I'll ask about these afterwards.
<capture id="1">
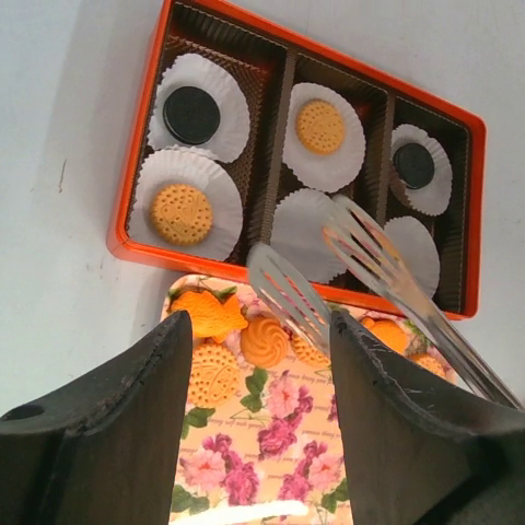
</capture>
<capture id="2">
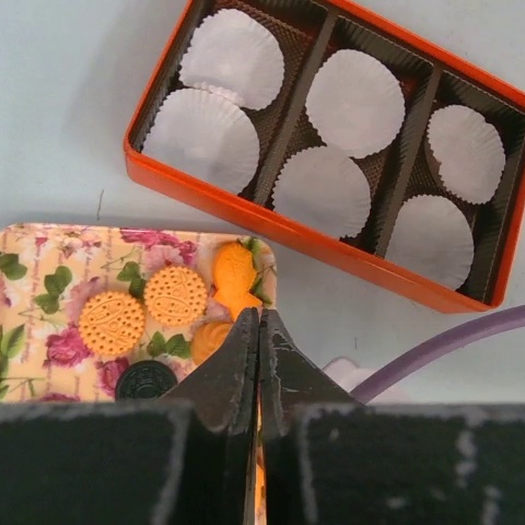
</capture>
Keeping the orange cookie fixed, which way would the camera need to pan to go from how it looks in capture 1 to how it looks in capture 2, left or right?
Right.
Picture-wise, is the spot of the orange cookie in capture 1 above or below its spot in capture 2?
Above.
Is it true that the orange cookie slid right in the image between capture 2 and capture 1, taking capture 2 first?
Yes.
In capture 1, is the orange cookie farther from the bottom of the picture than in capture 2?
Yes.
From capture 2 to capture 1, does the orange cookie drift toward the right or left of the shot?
Right.
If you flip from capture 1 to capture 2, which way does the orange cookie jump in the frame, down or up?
Down.
